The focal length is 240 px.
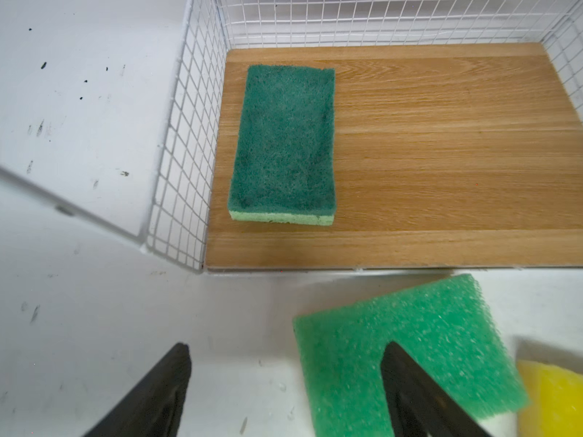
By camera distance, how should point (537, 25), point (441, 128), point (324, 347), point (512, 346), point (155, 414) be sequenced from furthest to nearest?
point (537, 25), point (441, 128), point (512, 346), point (324, 347), point (155, 414)

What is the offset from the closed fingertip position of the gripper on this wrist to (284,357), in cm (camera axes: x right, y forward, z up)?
(-0.1, 6.6, -3.5)

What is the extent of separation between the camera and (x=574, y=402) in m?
0.139

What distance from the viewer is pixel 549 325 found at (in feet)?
0.556

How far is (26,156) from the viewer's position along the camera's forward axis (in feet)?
0.674

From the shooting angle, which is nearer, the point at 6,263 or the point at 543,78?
the point at 6,263

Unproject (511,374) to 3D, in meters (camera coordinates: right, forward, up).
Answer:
(0.123, 0.143, -0.082)

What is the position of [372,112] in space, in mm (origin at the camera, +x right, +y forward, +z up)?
(67, 205, 83)

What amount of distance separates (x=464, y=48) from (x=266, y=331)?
28.8cm

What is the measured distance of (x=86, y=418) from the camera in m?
0.149

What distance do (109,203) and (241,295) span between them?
0.128 meters

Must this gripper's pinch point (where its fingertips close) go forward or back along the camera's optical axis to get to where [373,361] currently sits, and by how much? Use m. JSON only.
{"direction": "forward", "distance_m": 0.048}

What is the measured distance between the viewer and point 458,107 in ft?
0.680

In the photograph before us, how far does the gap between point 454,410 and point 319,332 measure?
8.7 centimetres

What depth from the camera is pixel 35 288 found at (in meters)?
0.172

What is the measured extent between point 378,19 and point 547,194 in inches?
7.26

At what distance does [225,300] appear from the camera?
17.1 cm

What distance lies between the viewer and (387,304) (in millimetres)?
152

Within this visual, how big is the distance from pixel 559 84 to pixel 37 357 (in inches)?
17.63

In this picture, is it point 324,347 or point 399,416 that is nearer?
point 399,416

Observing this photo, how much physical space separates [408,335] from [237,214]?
126 mm

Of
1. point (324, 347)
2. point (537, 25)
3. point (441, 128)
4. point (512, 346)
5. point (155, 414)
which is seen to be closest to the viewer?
point (155, 414)

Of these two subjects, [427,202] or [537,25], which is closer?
[427,202]

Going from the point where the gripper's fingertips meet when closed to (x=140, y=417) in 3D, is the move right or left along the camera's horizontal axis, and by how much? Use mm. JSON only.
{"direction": "left", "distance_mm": 36}

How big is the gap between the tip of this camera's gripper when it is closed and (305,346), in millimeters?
55

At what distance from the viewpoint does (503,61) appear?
22.5cm

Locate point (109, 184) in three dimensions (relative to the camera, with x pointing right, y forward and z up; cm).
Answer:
(-15.0, 19.7, 2.6)
